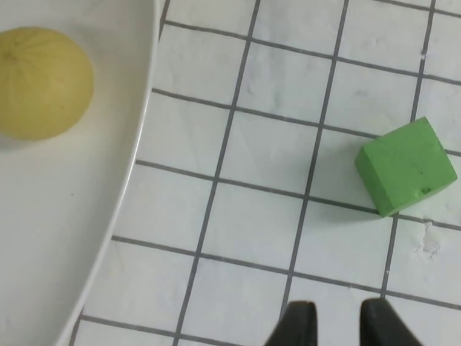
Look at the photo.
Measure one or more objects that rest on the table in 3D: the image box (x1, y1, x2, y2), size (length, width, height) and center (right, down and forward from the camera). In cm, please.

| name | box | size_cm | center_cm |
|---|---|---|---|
| green cube | [356, 117, 457, 217] | [3.7, 3.5, 3.7] | [8.4, 0.1, 26.3] |

